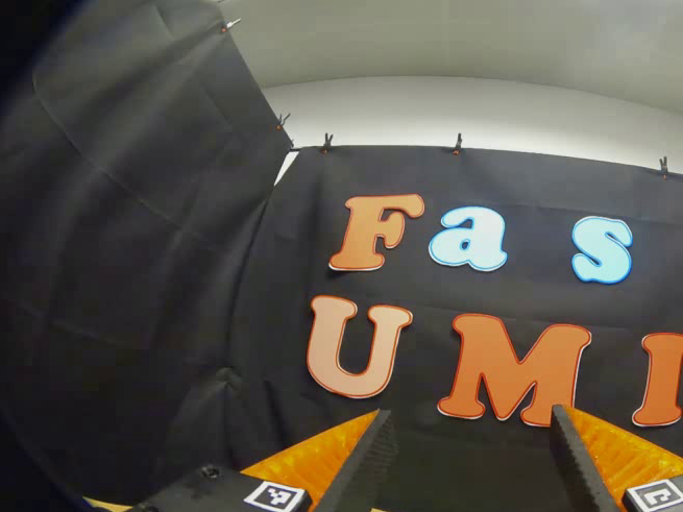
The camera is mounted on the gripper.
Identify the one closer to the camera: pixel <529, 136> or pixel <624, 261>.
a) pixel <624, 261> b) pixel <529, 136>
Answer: a
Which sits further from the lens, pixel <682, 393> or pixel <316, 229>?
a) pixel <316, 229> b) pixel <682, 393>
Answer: a
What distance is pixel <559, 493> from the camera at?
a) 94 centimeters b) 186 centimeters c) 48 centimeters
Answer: c
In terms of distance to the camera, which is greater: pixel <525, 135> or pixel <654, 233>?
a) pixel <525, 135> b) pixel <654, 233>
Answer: a
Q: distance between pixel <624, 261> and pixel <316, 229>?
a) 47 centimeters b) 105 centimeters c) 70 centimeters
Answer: b
